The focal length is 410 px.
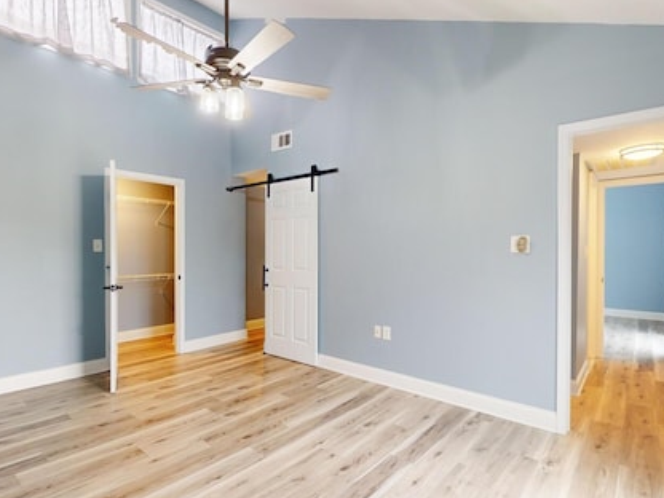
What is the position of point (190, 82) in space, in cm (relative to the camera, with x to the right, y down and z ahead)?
(-90, -106, 257)

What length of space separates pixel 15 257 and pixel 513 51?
15.0 feet

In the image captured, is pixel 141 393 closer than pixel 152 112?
Yes

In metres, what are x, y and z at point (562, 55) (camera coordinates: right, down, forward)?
(1.63, -1.37, 3.00)

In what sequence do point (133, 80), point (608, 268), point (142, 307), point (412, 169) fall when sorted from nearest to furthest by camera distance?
point (412, 169), point (133, 80), point (142, 307), point (608, 268)

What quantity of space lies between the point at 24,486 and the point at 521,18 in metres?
4.34

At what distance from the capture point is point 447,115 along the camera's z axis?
3.52 m

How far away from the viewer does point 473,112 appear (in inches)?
133

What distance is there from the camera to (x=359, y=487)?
2.26 meters

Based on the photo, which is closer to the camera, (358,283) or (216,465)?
(216,465)

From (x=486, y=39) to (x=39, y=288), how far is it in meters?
4.51

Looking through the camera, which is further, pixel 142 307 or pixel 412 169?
pixel 142 307

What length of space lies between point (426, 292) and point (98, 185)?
3.49 m

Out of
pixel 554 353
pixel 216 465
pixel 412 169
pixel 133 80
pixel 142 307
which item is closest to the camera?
pixel 216 465

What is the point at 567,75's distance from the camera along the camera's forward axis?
9.77 ft

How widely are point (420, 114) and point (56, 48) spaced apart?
349 cm

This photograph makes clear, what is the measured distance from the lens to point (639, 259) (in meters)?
7.92

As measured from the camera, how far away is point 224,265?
5434mm

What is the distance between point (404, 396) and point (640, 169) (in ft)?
11.4

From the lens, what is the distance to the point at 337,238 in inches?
171

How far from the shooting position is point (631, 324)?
7296 millimetres

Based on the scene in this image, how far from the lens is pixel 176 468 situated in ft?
7.78

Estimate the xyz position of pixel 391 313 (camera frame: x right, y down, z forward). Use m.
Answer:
(0.56, 0.62, 3.91)
